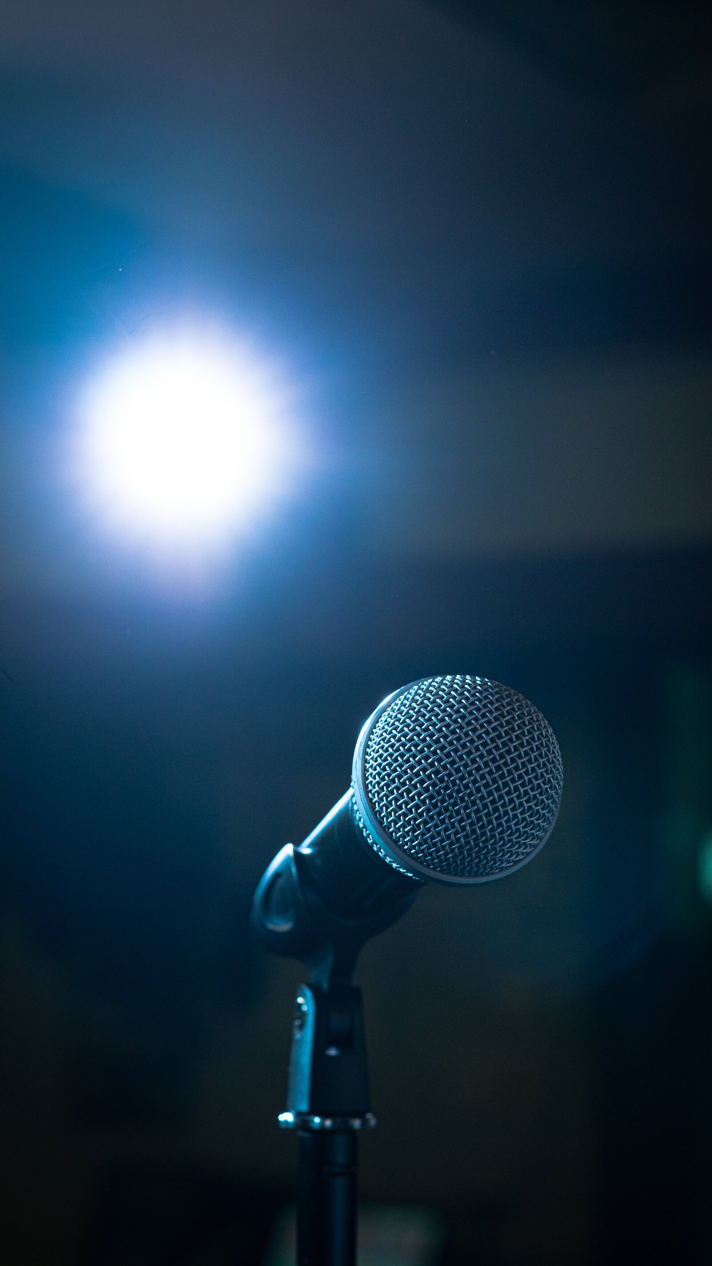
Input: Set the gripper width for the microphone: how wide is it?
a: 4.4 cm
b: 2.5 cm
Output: a: 4.4 cm
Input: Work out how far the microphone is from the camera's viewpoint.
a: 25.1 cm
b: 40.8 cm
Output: a: 25.1 cm
